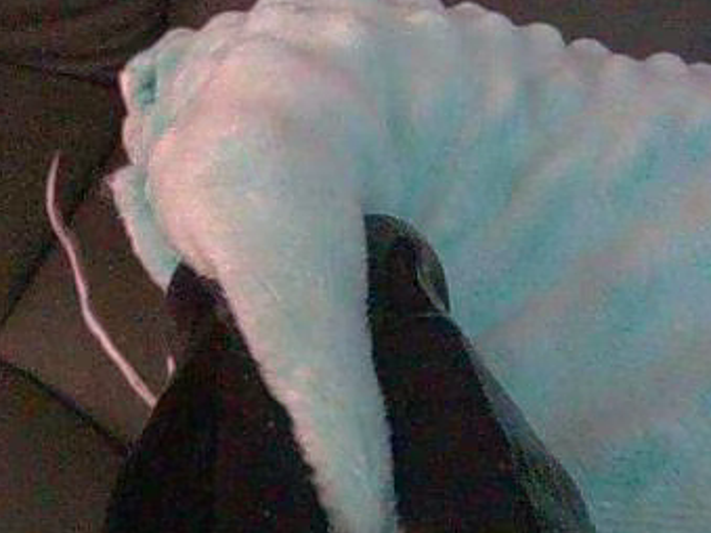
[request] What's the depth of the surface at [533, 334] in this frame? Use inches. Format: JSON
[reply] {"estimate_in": 4.6}
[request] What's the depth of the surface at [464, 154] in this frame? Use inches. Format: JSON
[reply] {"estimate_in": 4.7}
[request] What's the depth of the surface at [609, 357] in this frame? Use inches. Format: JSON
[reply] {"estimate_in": 4.5}
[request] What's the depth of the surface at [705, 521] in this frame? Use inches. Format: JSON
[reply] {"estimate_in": 3.8}
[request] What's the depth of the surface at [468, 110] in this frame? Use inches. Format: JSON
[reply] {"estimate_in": 4.8}
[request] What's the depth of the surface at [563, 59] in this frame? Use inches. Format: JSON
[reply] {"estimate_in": 5.4}
